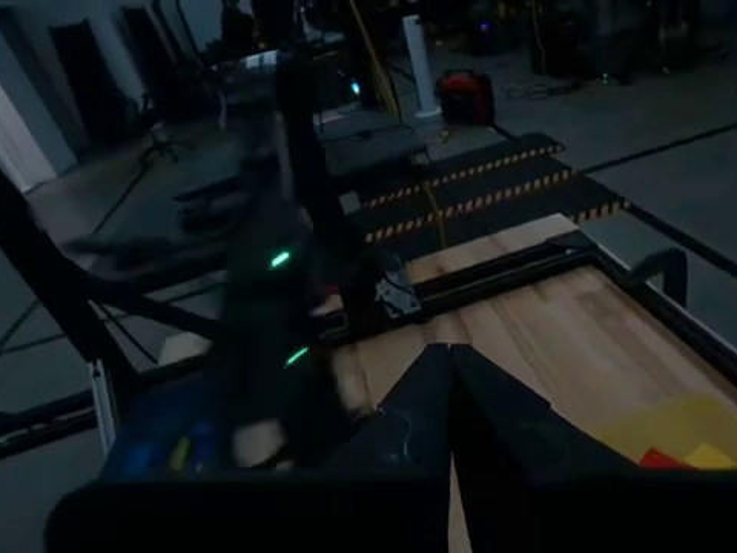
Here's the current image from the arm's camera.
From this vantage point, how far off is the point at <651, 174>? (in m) About 2.743 m.
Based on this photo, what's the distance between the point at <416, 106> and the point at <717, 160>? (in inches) About 106.6 in.
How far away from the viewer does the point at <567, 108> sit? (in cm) About 405.5 cm.
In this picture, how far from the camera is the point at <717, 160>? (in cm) About 267.5 cm.
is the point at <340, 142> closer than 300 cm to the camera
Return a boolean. True
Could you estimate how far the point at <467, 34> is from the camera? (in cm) About 527.4 cm.
